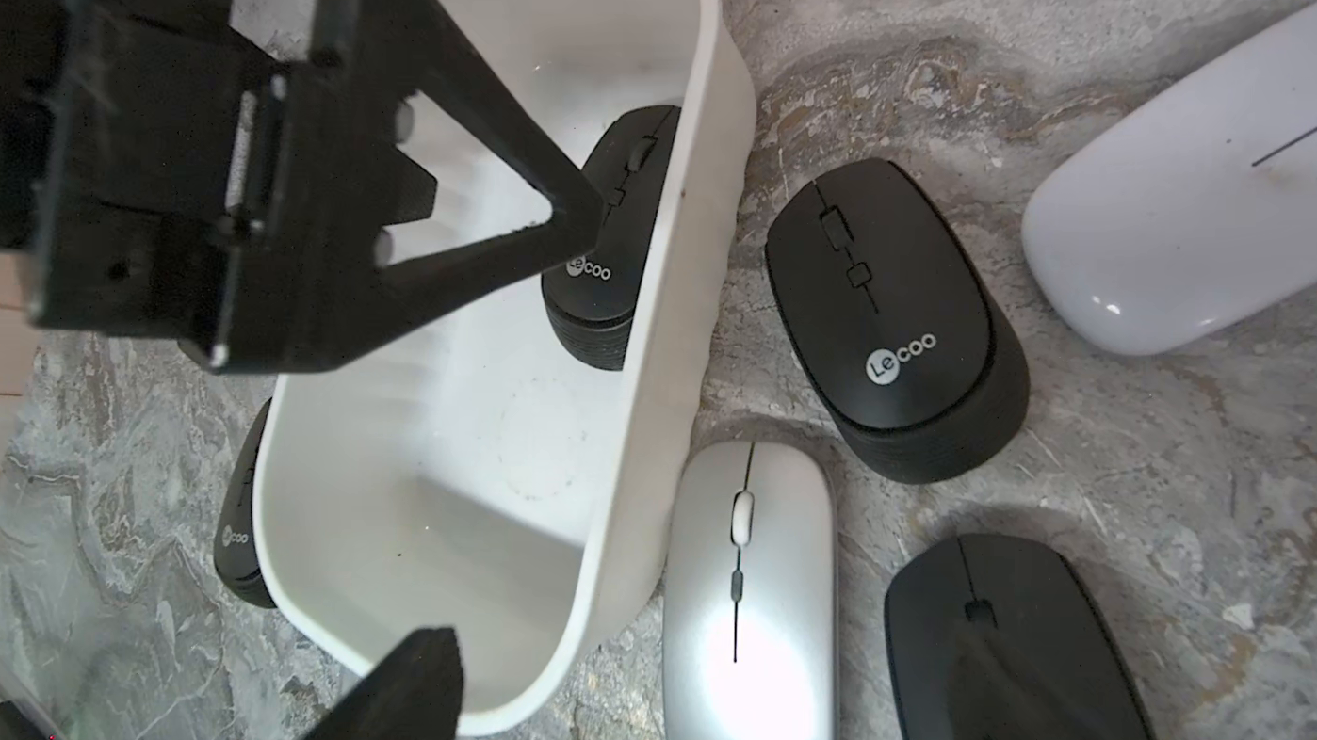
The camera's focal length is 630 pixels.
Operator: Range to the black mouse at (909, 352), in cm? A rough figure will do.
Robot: 18
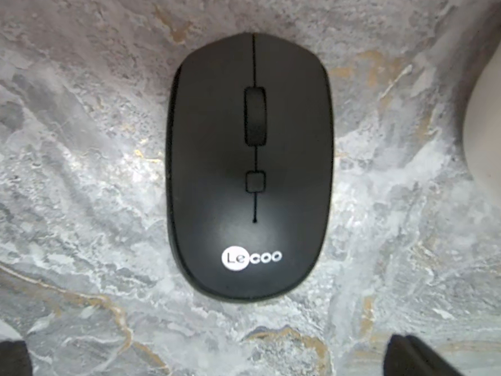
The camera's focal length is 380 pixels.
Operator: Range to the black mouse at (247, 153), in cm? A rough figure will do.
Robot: 12
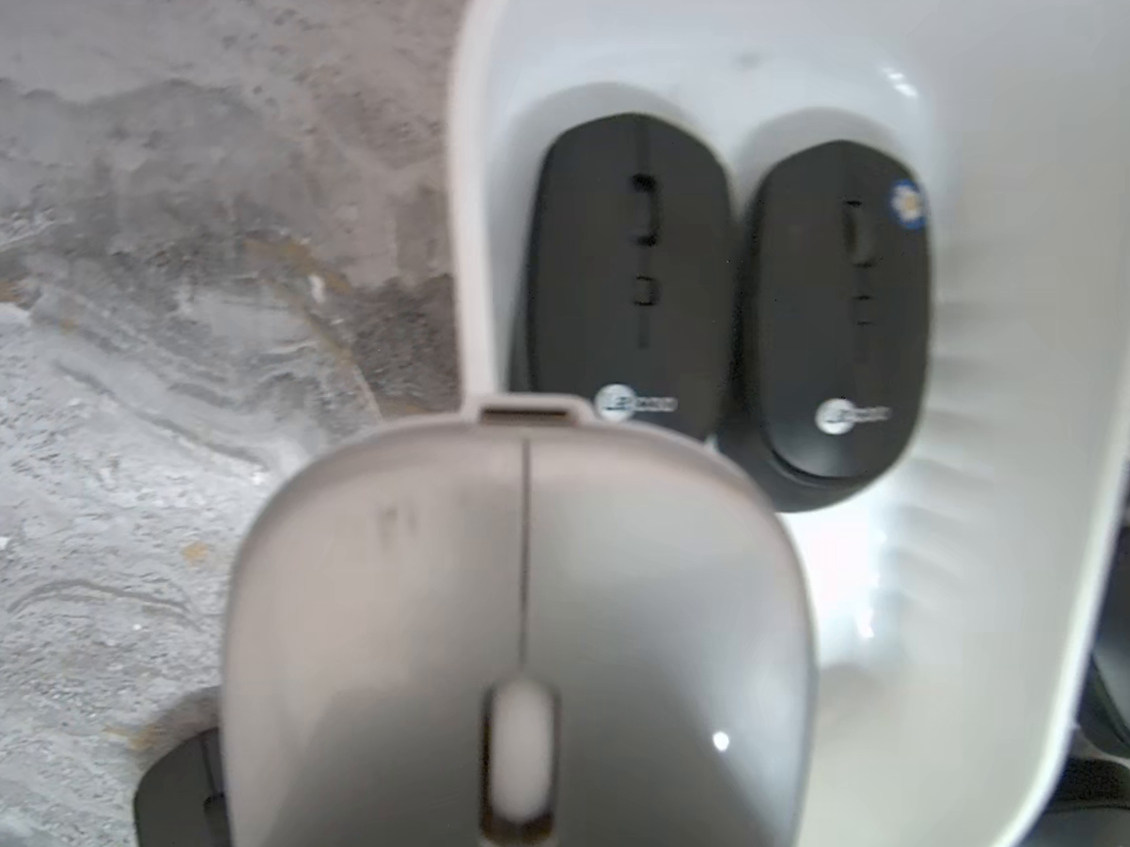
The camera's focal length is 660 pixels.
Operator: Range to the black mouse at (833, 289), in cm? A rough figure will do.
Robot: 18
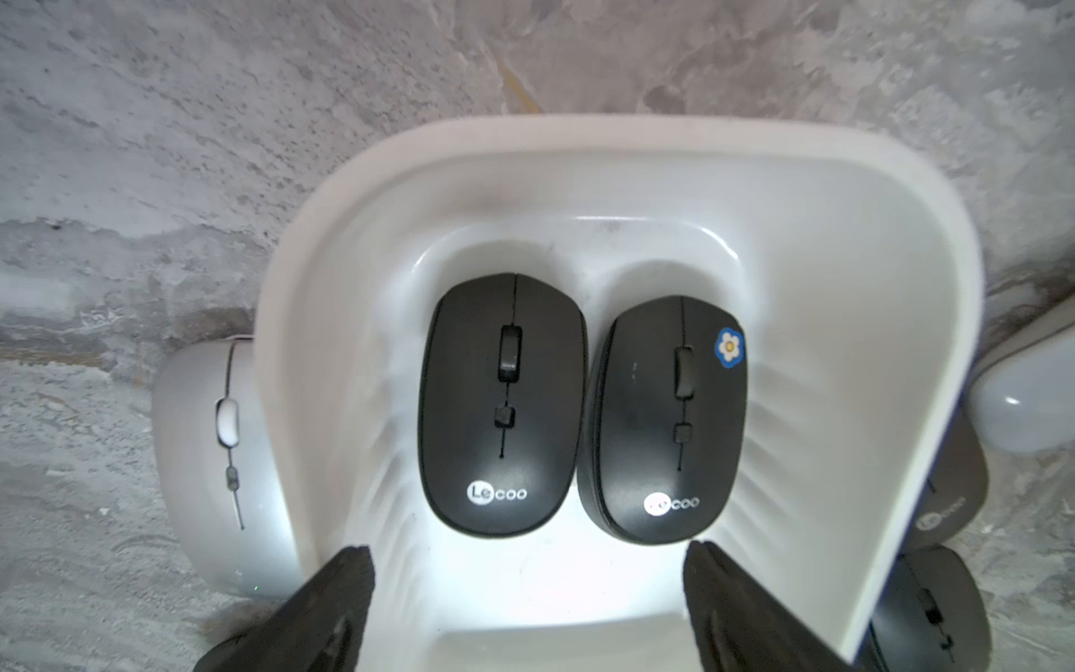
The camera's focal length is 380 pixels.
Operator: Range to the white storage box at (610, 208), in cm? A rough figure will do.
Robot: 13
